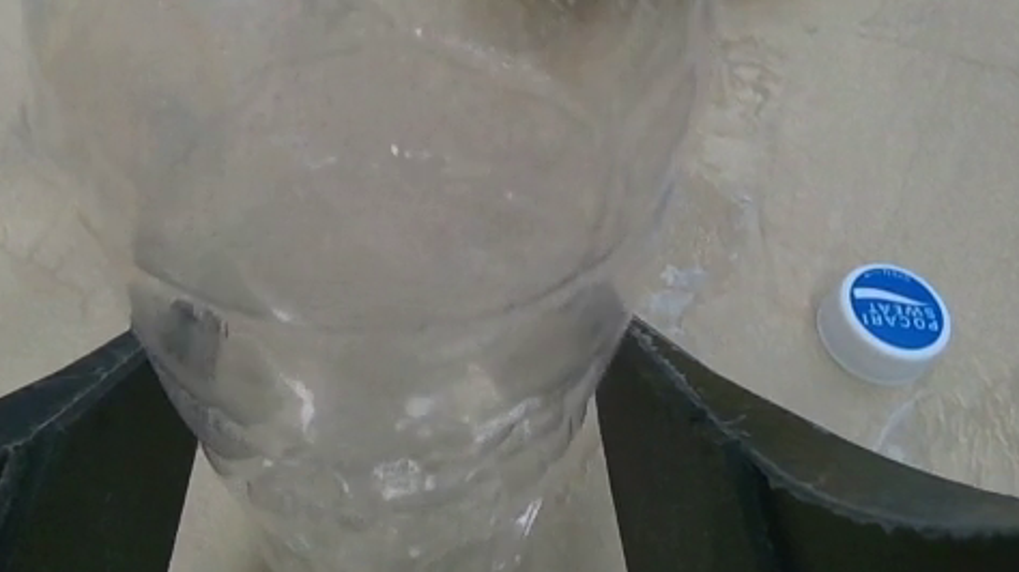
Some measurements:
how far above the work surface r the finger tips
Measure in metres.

0.072 m

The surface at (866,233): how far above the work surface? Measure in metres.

0.000 m

